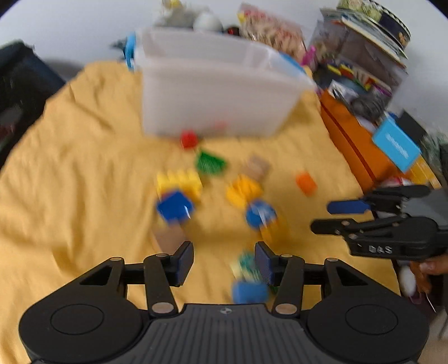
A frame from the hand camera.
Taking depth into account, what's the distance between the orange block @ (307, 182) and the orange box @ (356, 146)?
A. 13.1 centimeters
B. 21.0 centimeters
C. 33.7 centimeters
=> B.
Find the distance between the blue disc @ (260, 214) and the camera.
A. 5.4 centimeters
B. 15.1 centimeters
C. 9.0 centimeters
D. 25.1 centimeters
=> D.
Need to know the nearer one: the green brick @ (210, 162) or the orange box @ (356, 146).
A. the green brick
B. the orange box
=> A.
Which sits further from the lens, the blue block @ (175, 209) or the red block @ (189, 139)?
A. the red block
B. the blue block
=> A.
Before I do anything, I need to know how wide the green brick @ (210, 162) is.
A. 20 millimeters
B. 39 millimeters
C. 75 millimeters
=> B.
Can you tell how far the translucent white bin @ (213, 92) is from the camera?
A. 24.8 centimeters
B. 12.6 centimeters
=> A.
